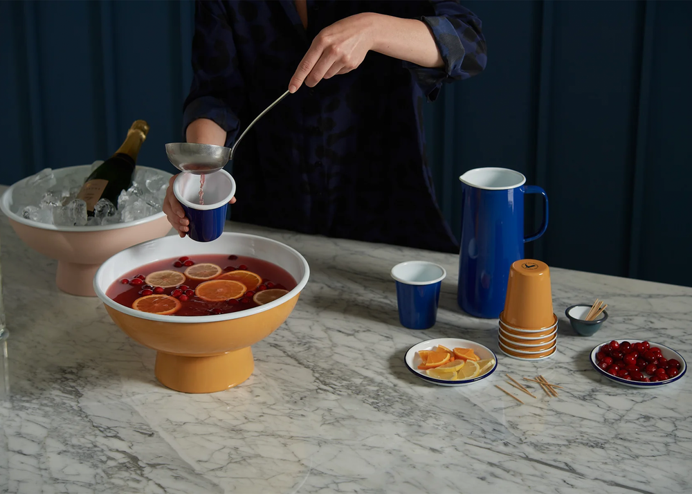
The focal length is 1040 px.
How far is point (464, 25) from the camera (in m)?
1.817
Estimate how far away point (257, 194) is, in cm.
221.3
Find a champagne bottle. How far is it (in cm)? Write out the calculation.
Pixel: (115, 170)
Edges: (86, 213), (148, 124)
Apparent size = √((148 − 86)² + (213 − 124)²) = 108 px
Real size ≈ 20.2 cm
Depth = focal length × real size / apparent size = 1040 × 20.2 / 108 = 194.5 cm
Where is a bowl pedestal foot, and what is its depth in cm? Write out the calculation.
Pixel: (204, 371)
Edges: (156, 374), (254, 367)
Apparent size = √((254 − 156)² + (374 − 367)²) = 98 px
Real size ≈ 14.2 cm
Depth = focal length × real size / apparent size = 1040 × 14.2 / 98 = 150.7 cm
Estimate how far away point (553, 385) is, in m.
1.515
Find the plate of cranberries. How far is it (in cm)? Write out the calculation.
Pixel: (638, 362)
Edges: (591, 357), (686, 369)
Apparent size = √((686 − 591)² + (369 − 357)²) = 96 px
Real size ≈ 14.2 cm
Depth = focal length × real size / apparent size = 1040 × 14.2 / 96 = 153.8 cm
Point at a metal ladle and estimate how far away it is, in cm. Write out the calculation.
Pixel: (206, 152)
Edges: (176, 167), (288, 93)
Apparent size = √((288 − 176)² + (167 − 93)²) = 134 px
Real size ≈ 20.4 cm
Depth = focal length × real size / apparent size = 1040 × 20.4 / 134 = 158.3 cm
